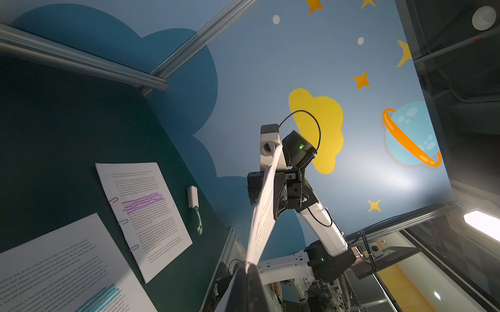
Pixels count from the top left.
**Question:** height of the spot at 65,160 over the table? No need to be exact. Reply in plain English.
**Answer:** Its height is 0 mm.

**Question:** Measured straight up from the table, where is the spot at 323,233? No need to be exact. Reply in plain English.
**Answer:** Its height is 409 mm.

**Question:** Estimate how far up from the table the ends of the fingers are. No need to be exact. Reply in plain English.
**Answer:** The drop is 376 mm.

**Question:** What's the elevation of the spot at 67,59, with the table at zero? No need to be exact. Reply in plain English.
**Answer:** Its height is 77 mm.

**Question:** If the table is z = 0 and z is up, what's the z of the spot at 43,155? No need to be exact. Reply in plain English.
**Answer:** Its height is 0 mm.

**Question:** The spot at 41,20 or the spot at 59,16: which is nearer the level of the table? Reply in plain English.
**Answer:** The spot at 41,20 is lower.

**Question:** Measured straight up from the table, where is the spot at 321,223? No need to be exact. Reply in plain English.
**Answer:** It's 416 mm up.

